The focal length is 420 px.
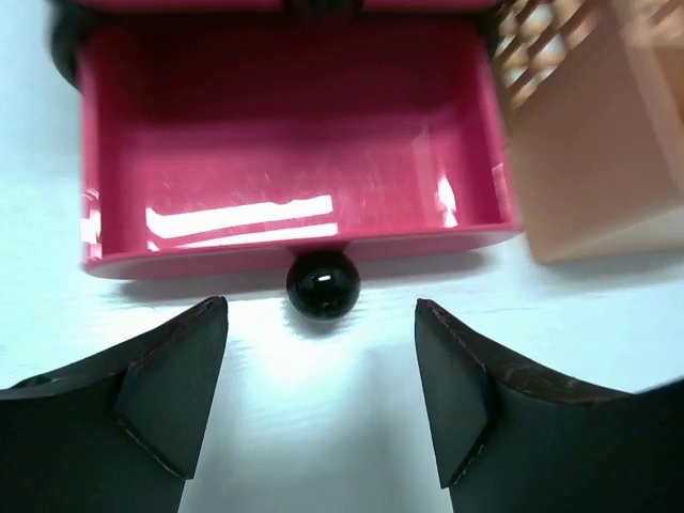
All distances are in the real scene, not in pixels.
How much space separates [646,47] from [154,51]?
0.202m

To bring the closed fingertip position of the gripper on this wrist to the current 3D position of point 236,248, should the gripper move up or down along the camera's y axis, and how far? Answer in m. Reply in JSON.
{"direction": "up", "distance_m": 0.021}

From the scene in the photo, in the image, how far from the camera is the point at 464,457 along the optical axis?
0.296 feet

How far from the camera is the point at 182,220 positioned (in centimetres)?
18.9

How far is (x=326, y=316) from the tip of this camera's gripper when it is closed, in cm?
2.0

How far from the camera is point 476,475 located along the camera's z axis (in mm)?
83

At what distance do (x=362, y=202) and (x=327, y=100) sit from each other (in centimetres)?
5.6

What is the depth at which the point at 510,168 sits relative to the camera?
0.228m

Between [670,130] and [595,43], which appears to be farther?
[595,43]

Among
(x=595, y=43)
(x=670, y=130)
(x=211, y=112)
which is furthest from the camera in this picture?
(x=211, y=112)

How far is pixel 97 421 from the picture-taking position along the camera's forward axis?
0.229 ft

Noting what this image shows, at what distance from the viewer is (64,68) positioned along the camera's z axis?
0.553ft

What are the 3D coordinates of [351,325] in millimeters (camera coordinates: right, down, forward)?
(8, 30, 193)

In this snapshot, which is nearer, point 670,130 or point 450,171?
point 670,130

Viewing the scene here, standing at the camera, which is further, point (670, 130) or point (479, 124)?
point (479, 124)

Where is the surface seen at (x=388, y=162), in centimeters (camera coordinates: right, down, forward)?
(2.8, -5.0, 21.3)

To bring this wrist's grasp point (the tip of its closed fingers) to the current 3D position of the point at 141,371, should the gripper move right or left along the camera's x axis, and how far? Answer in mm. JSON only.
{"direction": "left", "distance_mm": 34}

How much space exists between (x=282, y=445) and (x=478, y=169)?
0.152 metres

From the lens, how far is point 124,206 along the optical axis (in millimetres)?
174

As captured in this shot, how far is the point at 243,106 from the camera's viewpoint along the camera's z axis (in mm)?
204

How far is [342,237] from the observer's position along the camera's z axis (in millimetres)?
160

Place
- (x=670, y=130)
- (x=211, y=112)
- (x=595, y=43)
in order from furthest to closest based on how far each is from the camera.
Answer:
(x=211, y=112), (x=595, y=43), (x=670, y=130)

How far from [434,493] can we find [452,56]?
0.662 ft

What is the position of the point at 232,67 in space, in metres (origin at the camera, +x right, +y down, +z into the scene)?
(-0.050, -0.094, 0.204)

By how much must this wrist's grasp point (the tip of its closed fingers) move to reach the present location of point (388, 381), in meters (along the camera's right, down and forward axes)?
(0.030, 0.038, 0.040)

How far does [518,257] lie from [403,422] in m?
0.104

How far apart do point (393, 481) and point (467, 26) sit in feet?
0.675
